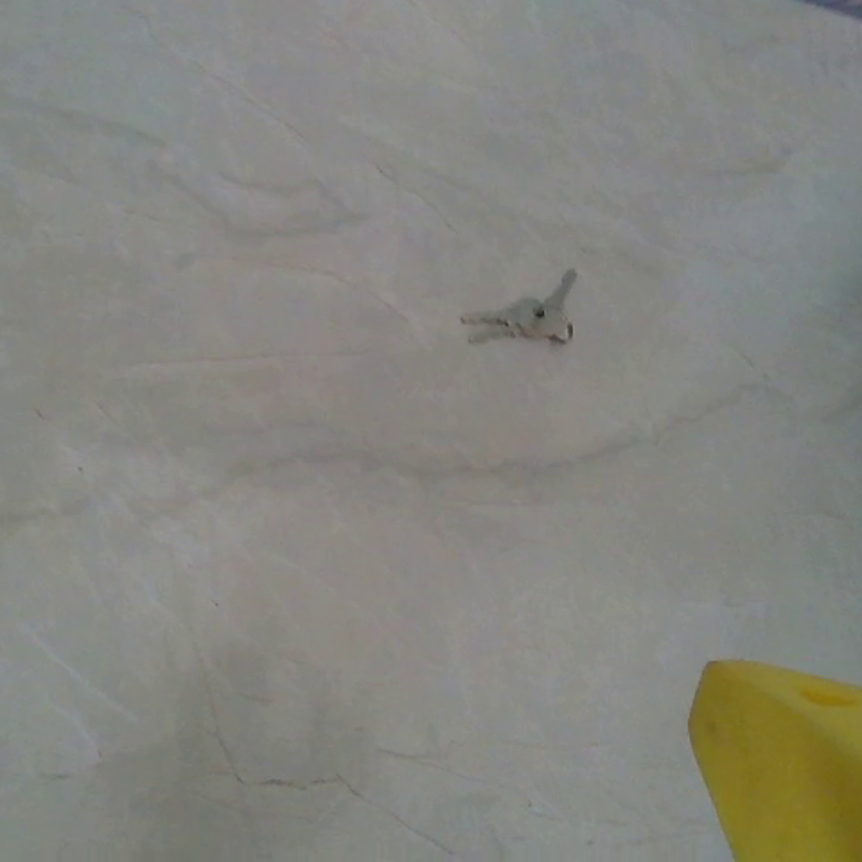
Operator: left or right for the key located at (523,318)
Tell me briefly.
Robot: Hmm, right.
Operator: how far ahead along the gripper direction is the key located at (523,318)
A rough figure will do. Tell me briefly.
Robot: Roughly 24 centimeters ahead of the tips.
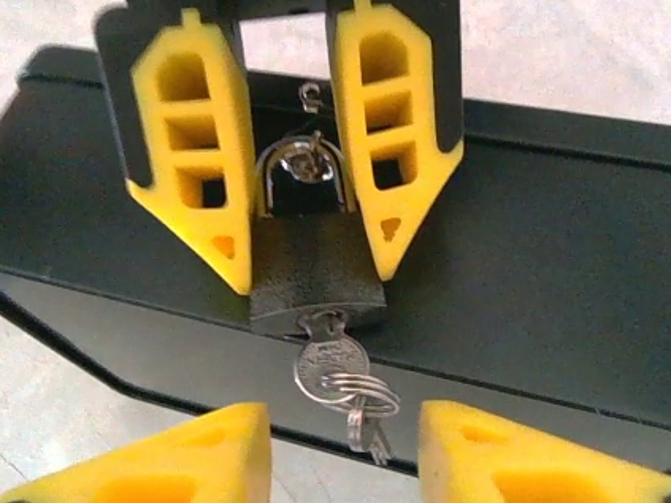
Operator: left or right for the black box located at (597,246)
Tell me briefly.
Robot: Hmm, right.
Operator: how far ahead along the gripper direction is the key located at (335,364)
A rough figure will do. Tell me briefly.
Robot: Roughly 4 centimeters ahead of the tips.
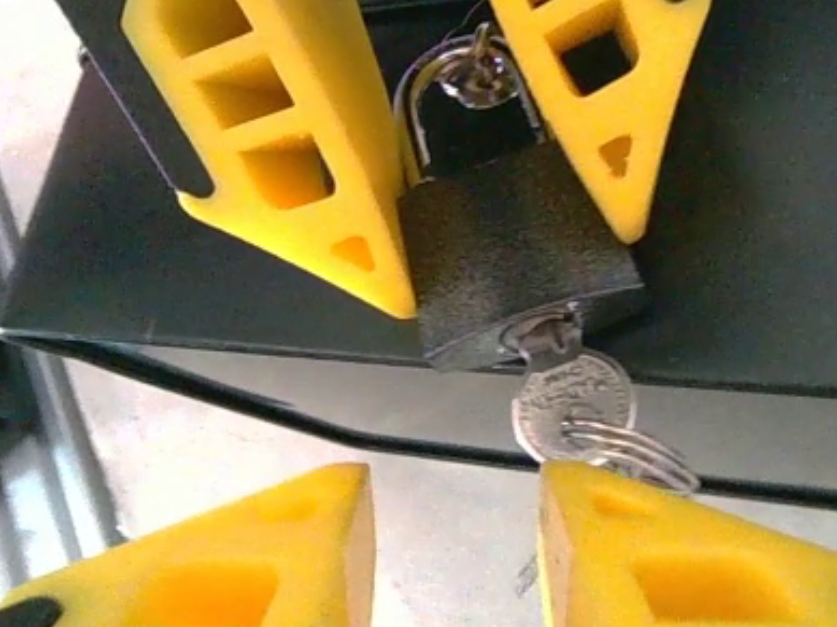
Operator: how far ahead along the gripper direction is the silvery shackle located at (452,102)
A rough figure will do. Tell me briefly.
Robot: Roughly 7 centimeters ahead of the tips.
